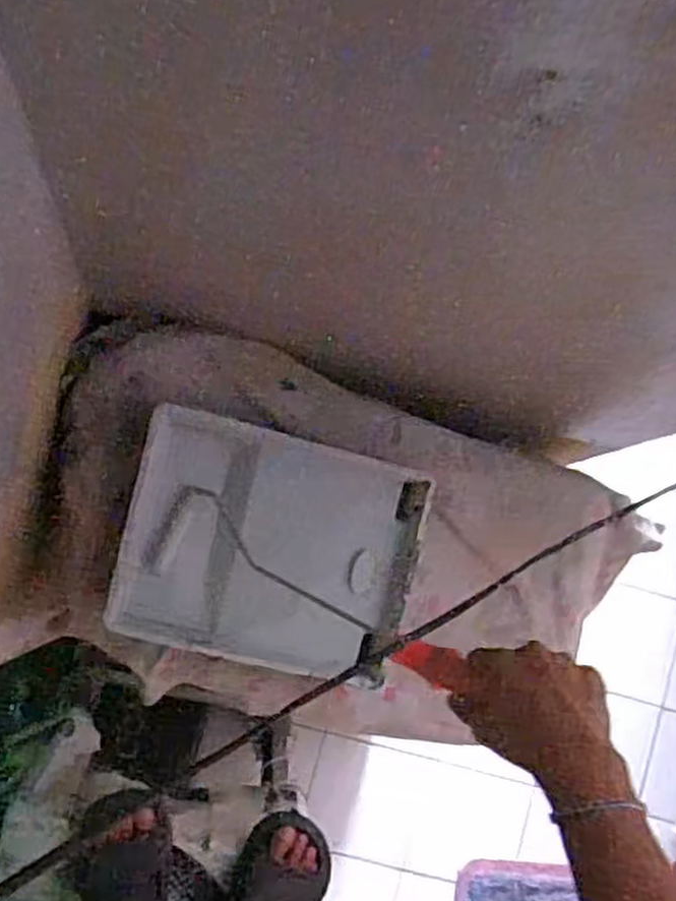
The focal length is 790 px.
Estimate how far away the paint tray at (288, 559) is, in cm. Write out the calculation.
Endpoints: (126, 513), (412, 584)
Real size ≈ 35.8 cm
Apparent size = √((412 - 126)² + (584 - 513)²) = 295 px
Distance from the camera = focal length × real size / apparent size = 790 × 35.8 / 295 = 95.9 cm
